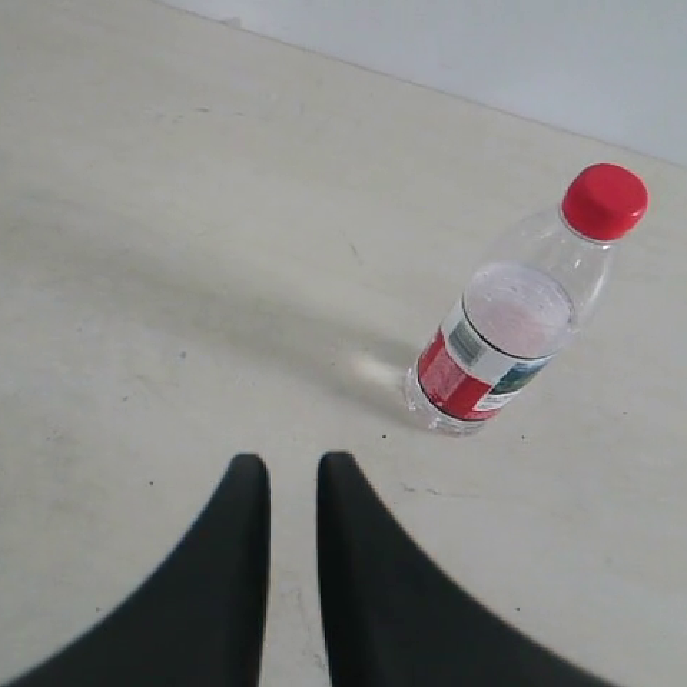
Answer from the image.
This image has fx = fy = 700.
With respect to the gripper tips, the lateral displacement of the bottle near (536, 289) is 12.4 cm right.
Only counting the approach direction, the bottle near (536, 289) is forward of the fingertip plane by 24.1 cm.
